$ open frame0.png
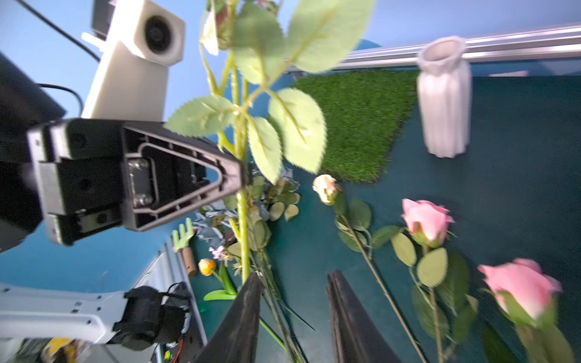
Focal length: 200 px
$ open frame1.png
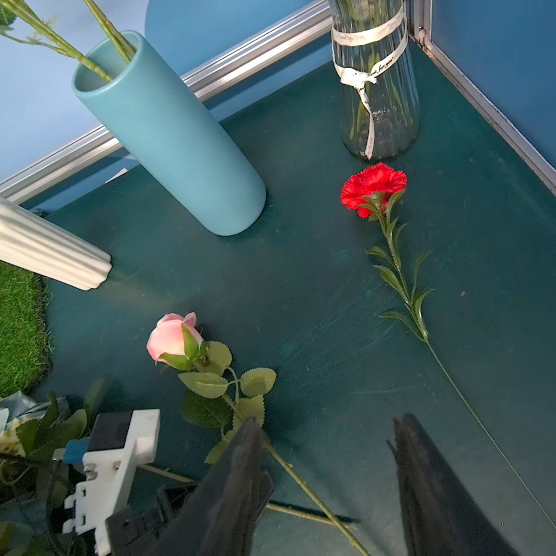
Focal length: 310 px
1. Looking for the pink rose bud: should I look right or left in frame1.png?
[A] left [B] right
[A]
